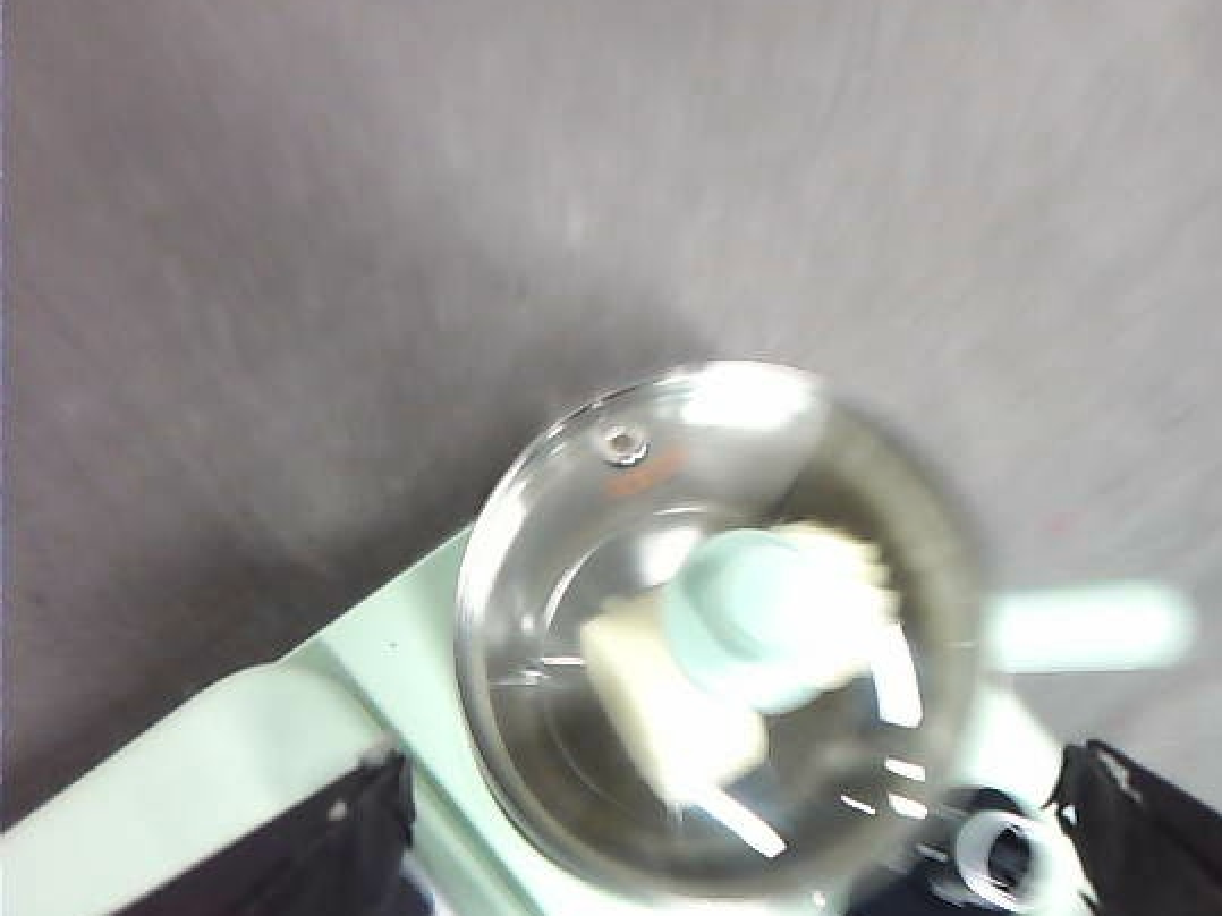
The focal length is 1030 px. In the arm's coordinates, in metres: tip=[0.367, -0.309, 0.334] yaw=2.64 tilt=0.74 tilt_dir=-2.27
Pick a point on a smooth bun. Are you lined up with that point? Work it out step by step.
Smooth bun: at (669, 701)
Where the gripper would land if lowered straight down: (639, 861)
Offset right in the image: about 0.007 m
Offset up in the image: about 0.043 m
Image right, in the arm's axes = (cos(yaw), sin(yaw)) = (cos(2.64), sin(2.64)) = (-0.877, 0.481)
Image up, in the arm's axes = (-sin(yaw), cos(yaw)) = (-0.481, -0.877)
Move = offset right * image right + offset up * image up = 0.007 * (-0.877, 0.481) + 0.043 * (-0.481, -0.877) = (-0.027, -0.034) m
Goal = tip + move = (0.367, -0.309) + (-0.027, -0.034) = (0.340, -0.343) m
Distance to move = sqrt((-0.027)^2 + (-0.034)^2) = 0.043 m
Lined up (within 0.02 m)? 0.043 >= 0.02, so no
